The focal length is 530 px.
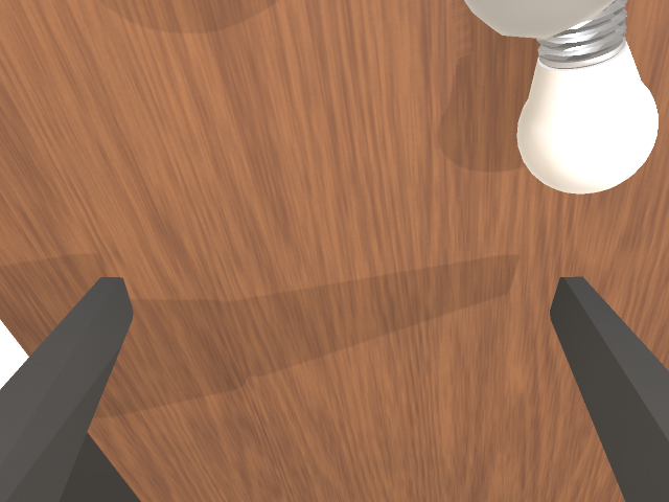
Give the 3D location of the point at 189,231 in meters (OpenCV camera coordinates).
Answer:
(-0.036, -0.005, 0.131)

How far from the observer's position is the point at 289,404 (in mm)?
175

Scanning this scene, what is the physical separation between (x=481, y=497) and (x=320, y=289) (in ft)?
0.42

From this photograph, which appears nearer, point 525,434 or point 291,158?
point 291,158

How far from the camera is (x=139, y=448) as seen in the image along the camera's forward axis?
0.19m

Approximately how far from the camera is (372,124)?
0.11 metres

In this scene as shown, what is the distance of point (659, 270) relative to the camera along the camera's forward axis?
13.6 centimetres

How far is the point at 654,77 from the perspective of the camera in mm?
105

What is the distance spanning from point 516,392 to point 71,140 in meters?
0.14

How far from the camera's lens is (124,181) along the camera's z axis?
12.3 cm

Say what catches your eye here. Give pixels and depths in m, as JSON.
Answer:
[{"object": "bulb", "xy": [587, 108], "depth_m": 0.088}]

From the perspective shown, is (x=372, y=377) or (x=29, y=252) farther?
(x=372, y=377)

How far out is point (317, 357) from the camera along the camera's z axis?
16.0 centimetres

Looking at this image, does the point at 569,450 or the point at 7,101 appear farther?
the point at 569,450

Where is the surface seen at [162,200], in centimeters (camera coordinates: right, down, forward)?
(-4.1, -1.2, 12.6)

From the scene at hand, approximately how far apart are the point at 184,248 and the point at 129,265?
1.7 centimetres

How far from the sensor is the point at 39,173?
0.399 ft

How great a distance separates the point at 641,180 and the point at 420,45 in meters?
0.06
